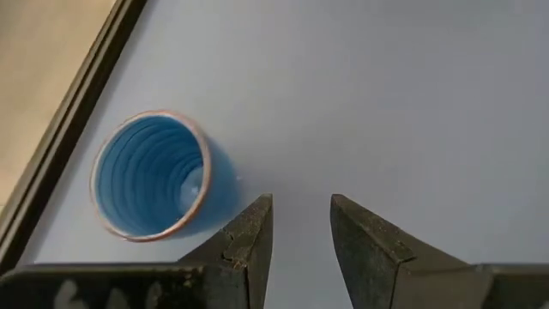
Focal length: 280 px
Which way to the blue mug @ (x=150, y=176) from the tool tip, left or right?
left
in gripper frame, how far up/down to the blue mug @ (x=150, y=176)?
3.9 cm down
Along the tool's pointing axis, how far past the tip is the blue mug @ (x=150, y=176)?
11.5 cm
